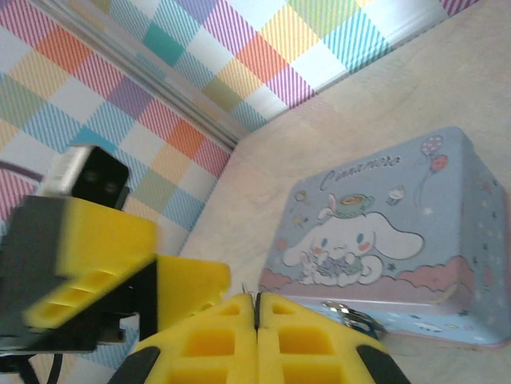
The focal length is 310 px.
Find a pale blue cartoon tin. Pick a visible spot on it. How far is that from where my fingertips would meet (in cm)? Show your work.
Where the fingertips would meet: at (256, 311), depth ≈ 9.3 cm
Pale blue cartoon tin: at (393, 235), depth ≈ 20.6 cm
Forward = object depth - fingertip depth = 20.6 - 9.3 = 11.3 cm
Right of the fingertips ≈ 9.2 cm
Down from the fingertips ≈ -0.7 cm
Distance = √(forward² + right² + down²) = √(11.3² + 9.2² + (-0.7)²) = 14.6 cm
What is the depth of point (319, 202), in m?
0.291
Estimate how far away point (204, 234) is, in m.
0.696
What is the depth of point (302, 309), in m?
0.080
